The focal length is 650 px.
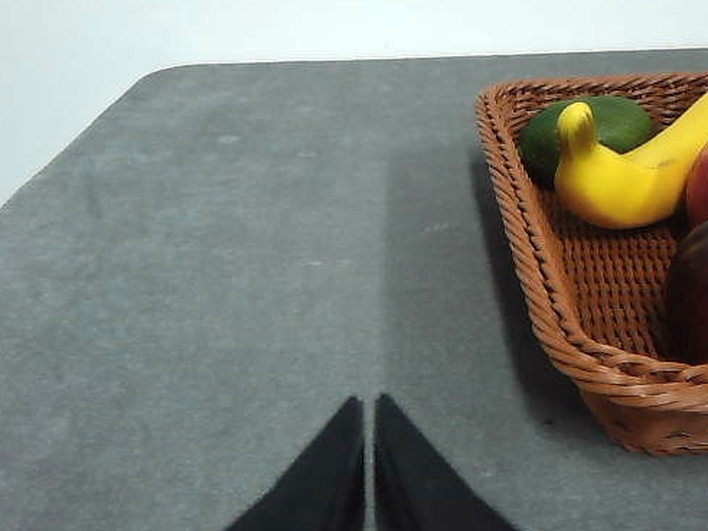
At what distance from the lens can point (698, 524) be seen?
0.750 feet

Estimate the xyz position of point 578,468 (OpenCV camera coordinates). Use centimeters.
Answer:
(8.6, 7.8, 25.1)

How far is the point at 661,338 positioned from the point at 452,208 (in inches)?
6.55

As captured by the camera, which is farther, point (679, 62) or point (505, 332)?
point (679, 62)

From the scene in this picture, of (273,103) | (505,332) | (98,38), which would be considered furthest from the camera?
(98,38)

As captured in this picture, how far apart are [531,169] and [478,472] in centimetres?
21.8

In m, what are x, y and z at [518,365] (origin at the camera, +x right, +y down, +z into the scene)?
(0.075, 0.046, 0.299)

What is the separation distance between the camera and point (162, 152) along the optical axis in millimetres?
528

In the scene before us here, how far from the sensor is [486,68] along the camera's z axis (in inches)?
26.53

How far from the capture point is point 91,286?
37.2 centimetres

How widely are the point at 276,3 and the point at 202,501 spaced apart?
0.563 metres

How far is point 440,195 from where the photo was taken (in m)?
0.442

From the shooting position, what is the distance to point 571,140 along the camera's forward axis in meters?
0.309

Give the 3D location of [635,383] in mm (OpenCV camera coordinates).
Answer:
(89, 37, 205)

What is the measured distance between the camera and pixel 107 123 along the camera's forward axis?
0.600 meters

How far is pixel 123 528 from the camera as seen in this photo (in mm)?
242

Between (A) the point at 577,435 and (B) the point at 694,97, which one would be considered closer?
(A) the point at 577,435

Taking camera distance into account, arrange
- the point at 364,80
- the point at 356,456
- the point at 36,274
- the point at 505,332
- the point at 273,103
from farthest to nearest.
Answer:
the point at 364,80 → the point at 273,103 → the point at 36,274 → the point at 505,332 → the point at 356,456

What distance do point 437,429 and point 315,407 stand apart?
54mm

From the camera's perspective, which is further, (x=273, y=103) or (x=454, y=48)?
(x=454, y=48)

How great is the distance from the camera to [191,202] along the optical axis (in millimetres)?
451

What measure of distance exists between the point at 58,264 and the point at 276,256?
0.421 ft

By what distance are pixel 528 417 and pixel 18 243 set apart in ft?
1.072
